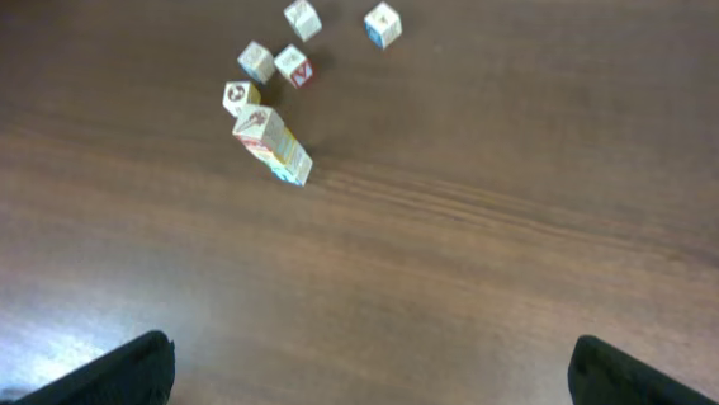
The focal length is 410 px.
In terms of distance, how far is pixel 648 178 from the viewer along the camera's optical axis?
397mm

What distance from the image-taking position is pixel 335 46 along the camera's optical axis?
517 millimetres

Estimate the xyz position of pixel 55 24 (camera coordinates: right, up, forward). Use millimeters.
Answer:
(-463, 270, 632)

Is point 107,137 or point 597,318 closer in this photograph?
point 597,318

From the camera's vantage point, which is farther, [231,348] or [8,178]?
[8,178]

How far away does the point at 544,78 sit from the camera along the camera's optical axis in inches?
17.72

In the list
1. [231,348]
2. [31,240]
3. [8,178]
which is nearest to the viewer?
[231,348]

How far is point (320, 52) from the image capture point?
519 millimetres

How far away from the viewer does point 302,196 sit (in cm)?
46.7

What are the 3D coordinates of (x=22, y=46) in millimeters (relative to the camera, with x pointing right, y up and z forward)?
(-513, 237, 633)

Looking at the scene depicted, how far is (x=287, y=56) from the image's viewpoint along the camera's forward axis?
0.49 m

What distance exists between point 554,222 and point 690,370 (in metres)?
0.17

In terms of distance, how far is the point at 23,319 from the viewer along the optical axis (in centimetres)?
49.6

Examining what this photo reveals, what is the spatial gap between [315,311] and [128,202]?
27.8 cm

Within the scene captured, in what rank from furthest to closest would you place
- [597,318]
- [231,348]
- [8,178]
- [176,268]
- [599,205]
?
[8,178], [176,268], [231,348], [599,205], [597,318]

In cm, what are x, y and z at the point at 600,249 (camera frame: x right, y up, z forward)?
(23.2, -4.5, 38.8)

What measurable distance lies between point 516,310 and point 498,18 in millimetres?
335

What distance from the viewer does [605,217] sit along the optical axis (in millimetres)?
395

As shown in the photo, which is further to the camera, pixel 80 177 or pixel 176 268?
pixel 80 177

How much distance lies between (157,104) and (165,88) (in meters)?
0.03

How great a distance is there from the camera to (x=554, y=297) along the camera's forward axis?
1.259 ft

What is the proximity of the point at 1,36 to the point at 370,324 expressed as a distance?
2.370ft

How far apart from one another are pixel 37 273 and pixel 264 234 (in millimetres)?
298
